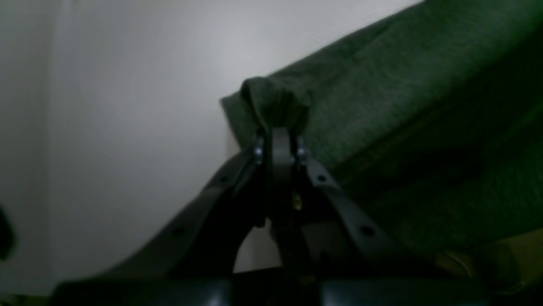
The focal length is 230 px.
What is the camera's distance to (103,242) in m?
0.232

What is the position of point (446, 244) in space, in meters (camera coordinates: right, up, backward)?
(0.103, -0.054, -0.138)

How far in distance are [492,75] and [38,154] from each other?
351mm

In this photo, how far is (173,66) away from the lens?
187 mm

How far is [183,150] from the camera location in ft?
0.654

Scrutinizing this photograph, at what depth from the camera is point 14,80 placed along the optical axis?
0.202 m

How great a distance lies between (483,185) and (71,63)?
32.3 cm

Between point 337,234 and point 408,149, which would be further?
point 408,149

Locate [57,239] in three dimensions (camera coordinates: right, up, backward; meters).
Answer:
(-0.221, -0.085, -0.229)

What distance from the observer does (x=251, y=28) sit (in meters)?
0.164

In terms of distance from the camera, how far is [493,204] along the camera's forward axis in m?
0.134

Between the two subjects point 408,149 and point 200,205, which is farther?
point 408,149

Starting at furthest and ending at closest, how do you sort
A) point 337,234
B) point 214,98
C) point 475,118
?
point 214,98 > point 475,118 > point 337,234

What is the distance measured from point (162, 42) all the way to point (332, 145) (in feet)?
0.525

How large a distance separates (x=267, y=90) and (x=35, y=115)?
0.227 m

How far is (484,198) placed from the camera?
135 millimetres

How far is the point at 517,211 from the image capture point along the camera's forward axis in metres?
0.131

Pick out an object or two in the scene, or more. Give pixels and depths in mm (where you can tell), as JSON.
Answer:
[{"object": "table", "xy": [127, 106], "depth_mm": 200}, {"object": "t-shirt", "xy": [403, 128]}]
